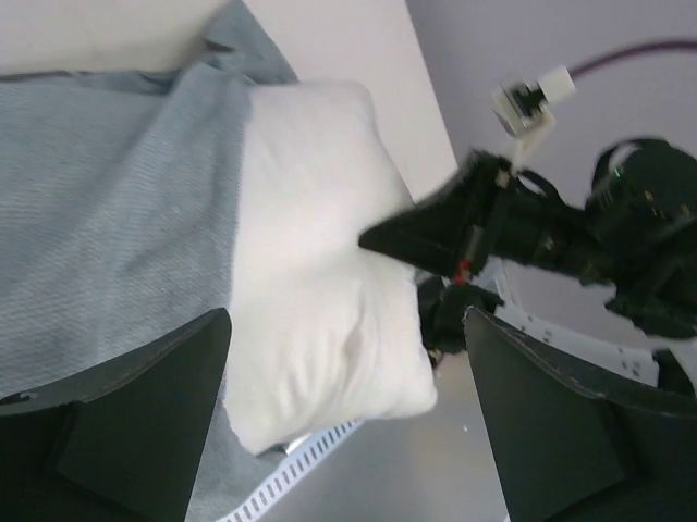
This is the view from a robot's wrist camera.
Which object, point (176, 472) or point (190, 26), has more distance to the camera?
Point (190, 26) is further.
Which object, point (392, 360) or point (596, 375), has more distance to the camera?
Point (392, 360) is further.
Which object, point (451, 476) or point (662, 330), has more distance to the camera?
Point (451, 476) is further.
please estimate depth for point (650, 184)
I'd say 9.9 inches.
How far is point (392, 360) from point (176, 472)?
Somewhere around 10.1 inches.
